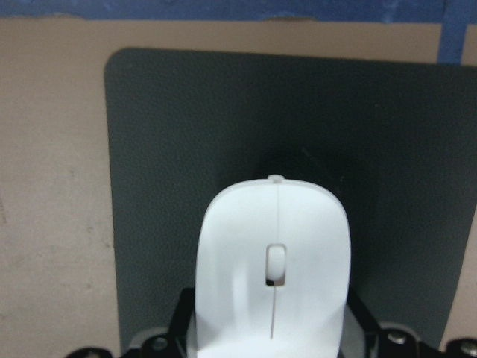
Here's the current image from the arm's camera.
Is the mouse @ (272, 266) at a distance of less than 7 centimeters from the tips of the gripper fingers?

yes

